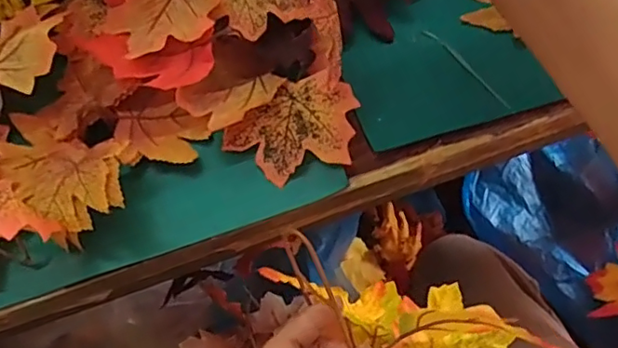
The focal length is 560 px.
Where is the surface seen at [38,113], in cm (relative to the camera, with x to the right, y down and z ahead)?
(-19.9, -4.4, 41.3)

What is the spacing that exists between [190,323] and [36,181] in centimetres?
55.3

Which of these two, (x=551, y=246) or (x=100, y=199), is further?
(x=551, y=246)

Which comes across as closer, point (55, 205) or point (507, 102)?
point (55, 205)

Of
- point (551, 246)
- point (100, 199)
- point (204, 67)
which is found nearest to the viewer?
point (100, 199)

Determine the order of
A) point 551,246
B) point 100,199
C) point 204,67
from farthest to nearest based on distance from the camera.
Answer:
1. point 551,246
2. point 204,67
3. point 100,199

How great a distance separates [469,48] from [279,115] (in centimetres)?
15.2

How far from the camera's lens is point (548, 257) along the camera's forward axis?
76.4 centimetres

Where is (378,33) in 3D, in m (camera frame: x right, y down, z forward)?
(0.053, -0.108, 0.427)

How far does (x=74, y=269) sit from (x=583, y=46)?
12.92 inches

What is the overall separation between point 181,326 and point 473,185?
1.601ft

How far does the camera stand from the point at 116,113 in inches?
15.49

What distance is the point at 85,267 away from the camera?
374 mm

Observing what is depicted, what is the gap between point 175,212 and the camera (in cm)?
39.4

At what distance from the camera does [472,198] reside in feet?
2.585

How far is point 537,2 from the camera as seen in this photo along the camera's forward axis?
269mm

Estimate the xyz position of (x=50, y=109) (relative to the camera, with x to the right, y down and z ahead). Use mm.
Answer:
(-191, -48, 414)

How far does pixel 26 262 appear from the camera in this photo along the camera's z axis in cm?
36.0

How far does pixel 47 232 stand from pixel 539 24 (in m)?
0.292

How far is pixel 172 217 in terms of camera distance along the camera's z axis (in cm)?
39.3

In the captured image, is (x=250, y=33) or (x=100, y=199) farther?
(x=250, y=33)

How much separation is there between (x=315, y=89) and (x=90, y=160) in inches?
6.16

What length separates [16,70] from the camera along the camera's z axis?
388mm
